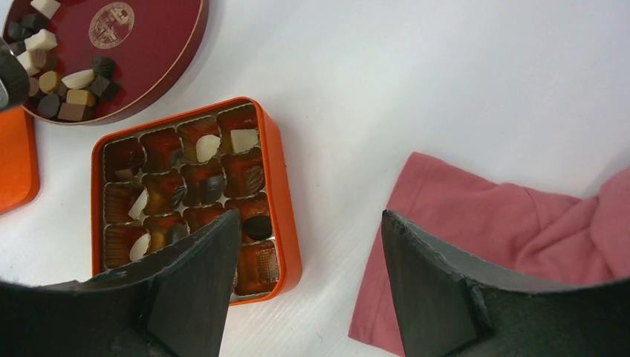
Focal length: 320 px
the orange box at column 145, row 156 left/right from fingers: 172 millimetres to the left
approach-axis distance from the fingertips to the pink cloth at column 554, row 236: 43 millimetres
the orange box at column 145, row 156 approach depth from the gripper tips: 145 millimetres
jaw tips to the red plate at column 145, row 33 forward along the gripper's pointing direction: 326 millimetres
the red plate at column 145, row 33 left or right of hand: Left
